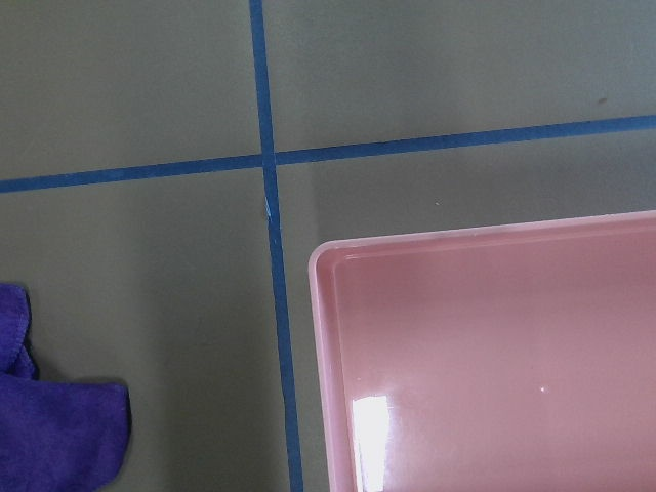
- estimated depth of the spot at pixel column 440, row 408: 36.0 cm
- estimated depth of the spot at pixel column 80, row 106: 37.9 cm
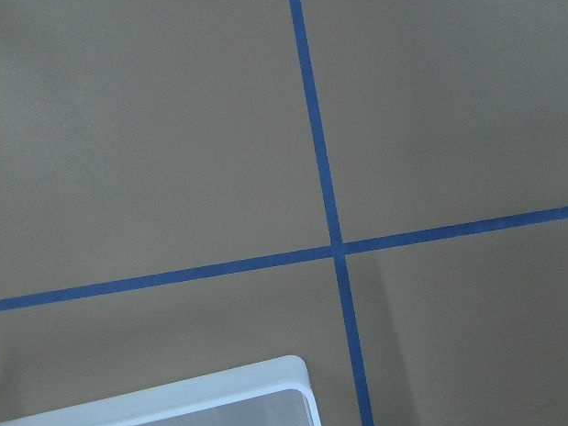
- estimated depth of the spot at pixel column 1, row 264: 37.9 cm
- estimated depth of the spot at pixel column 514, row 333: 34.9 cm
